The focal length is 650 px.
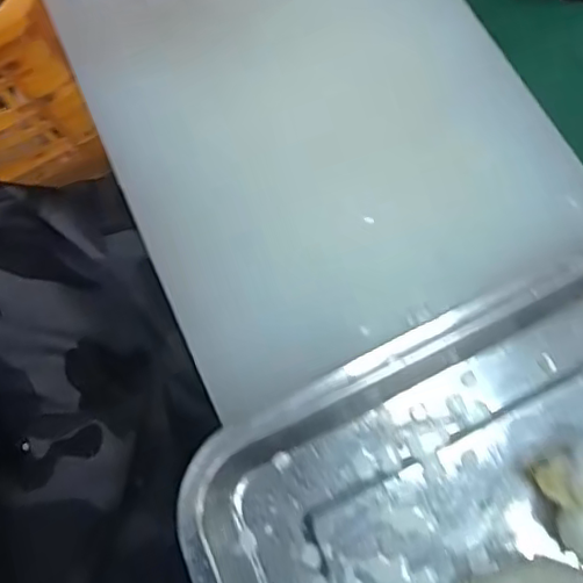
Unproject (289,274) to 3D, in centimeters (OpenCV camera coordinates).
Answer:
(0.0, -1.3, 38.9)

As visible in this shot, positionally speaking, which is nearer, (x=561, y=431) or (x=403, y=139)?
(x=561, y=431)

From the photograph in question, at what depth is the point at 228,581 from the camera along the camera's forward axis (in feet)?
1.133

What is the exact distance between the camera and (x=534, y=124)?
376mm

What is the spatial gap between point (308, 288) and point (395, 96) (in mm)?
133

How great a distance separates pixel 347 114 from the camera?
40.2cm

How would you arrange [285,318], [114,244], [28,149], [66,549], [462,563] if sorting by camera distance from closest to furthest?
[462,563], [285,318], [66,549], [114,244], [28,149]

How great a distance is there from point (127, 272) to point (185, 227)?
0.089 metres

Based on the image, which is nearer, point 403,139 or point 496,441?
point 496,441

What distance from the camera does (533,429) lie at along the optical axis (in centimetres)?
34.6

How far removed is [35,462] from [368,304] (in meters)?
0.207

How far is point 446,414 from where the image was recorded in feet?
1.151

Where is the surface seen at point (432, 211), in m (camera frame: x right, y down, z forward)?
(0.084, -0.049, 0.379)

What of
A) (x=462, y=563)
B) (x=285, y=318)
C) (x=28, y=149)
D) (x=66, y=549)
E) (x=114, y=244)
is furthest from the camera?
(x=28, y=149)

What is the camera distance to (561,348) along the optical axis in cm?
35.0

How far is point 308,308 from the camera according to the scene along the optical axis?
37.8 cm

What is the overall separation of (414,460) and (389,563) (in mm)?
46

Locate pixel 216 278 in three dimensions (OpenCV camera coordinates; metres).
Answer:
(-0.044, -0.012, 0.395)

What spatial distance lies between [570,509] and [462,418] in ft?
0.199

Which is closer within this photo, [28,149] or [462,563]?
[462,563]

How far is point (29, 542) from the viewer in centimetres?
40.7

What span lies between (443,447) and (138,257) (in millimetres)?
246

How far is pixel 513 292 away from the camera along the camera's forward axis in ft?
1.124
